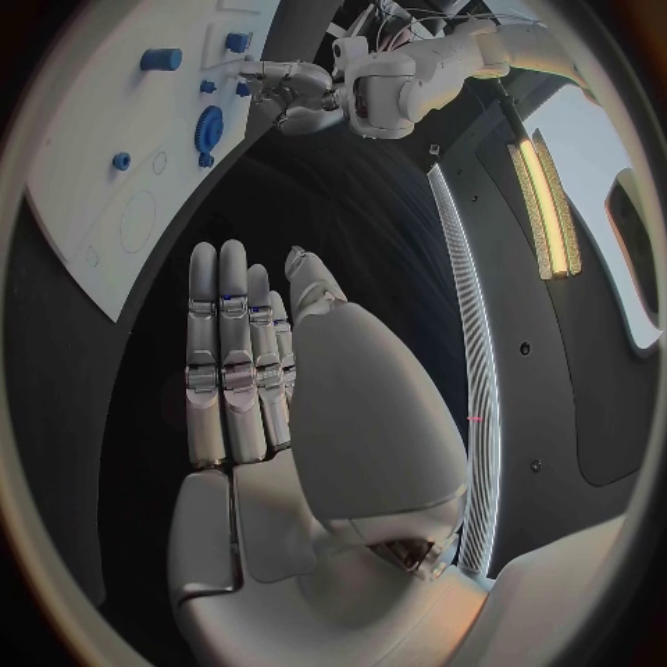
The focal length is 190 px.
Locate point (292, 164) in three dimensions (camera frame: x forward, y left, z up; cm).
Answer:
(81.6, 19.0, 70.7)

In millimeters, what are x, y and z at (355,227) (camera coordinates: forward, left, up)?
(903, -135, 440)

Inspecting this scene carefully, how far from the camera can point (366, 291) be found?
2.616 feet

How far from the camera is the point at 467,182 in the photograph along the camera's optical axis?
1.727m

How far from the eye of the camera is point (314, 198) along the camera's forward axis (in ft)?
2.663

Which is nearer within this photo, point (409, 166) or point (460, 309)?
point (460, 309)

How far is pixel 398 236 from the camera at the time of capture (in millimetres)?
1128

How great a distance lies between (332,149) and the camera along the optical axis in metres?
1.115

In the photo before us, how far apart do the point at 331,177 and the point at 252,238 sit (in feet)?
2.215

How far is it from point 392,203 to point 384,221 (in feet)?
1.092

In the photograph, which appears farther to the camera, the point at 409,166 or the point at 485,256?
the point at 409,166

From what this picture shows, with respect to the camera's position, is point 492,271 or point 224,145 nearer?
point 224,145

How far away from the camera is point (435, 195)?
2222 mm

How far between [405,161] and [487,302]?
6.529ft

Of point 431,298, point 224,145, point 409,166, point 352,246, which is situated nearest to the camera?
point 224,145

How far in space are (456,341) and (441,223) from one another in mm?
1455

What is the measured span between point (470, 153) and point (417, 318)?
8.775 feet

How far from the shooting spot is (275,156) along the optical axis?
77.3 cm

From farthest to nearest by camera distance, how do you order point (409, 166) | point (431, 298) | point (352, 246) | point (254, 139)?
point (409, 166), point (431, 298), point (352, 246), point (254, 139)

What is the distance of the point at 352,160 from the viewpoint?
1.200m

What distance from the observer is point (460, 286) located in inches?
56.98

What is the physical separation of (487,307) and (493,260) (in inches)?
15.61

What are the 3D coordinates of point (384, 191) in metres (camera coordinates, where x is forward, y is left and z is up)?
(1.284, -0.438, 0.904)
